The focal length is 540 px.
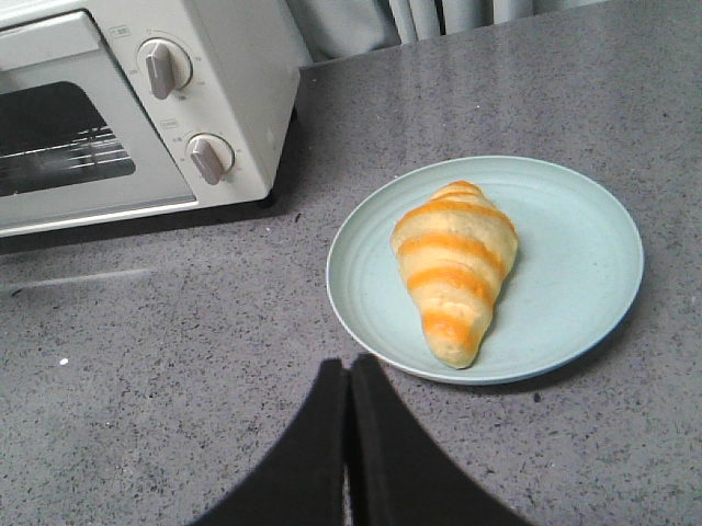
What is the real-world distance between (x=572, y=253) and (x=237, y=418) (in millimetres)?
243

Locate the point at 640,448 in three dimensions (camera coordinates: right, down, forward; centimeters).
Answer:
(14.1, 9.8, 26.8)

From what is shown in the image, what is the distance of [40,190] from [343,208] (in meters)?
0.27

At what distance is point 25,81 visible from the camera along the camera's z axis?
396 mm

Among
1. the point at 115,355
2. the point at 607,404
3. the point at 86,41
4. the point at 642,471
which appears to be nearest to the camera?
the point at 642,471

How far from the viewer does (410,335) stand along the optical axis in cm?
34.5

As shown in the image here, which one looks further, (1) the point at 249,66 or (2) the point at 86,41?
(1) the point at 249,66

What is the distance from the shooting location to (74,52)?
37.8cm

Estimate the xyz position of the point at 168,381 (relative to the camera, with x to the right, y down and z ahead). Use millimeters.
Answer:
(-128, 89, 370)

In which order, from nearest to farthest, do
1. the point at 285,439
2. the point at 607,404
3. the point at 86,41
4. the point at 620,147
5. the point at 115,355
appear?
the point at 285,439 < the point at 607,404 < the point at 86,41 < the point at 115,355 < the point at 620,147

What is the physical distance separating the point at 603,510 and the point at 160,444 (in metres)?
0.25

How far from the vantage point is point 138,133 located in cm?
42.4

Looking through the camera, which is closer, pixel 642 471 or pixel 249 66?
pixel 642 471

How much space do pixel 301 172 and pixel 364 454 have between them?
45.5cm

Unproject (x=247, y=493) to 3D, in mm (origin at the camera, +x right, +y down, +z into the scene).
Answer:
(-13, 30, 67)

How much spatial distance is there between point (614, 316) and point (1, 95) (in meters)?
0.46

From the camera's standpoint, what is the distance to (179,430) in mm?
340

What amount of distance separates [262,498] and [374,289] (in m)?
0.32

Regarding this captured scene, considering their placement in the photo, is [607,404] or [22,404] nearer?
[607,404]

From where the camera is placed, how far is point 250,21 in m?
0.46

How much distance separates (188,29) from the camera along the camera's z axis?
0.36m

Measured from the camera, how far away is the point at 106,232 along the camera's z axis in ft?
1.69

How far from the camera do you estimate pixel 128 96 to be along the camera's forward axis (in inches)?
15.77
